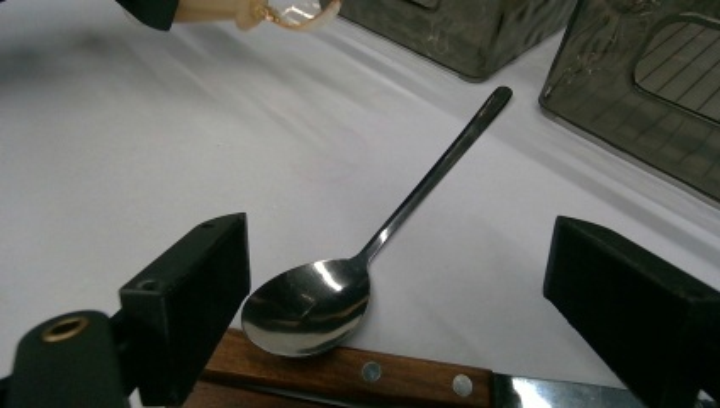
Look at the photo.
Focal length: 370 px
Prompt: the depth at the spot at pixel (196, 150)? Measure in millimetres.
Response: About 194mm

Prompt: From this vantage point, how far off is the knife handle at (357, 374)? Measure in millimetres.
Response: About 113mm

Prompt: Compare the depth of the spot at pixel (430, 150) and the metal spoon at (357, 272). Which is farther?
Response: The spot at pixel (430, 150)

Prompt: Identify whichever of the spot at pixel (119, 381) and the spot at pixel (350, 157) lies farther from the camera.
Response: The spot at pixel (350, 157)

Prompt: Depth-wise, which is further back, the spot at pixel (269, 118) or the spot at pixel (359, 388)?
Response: The spot at pixel (269, 118)

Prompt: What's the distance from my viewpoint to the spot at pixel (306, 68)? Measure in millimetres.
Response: About 236mm

